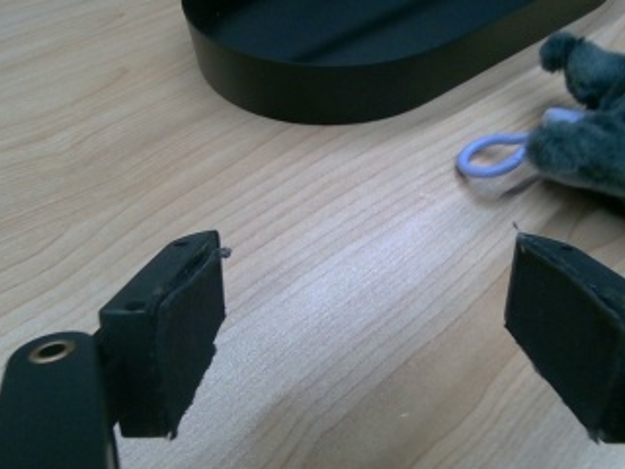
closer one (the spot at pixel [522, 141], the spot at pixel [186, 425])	The spot at pixel [186, 425]
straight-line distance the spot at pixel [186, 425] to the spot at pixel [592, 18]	30.2 centimeters
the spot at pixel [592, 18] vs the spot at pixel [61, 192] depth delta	7.0 centimeters
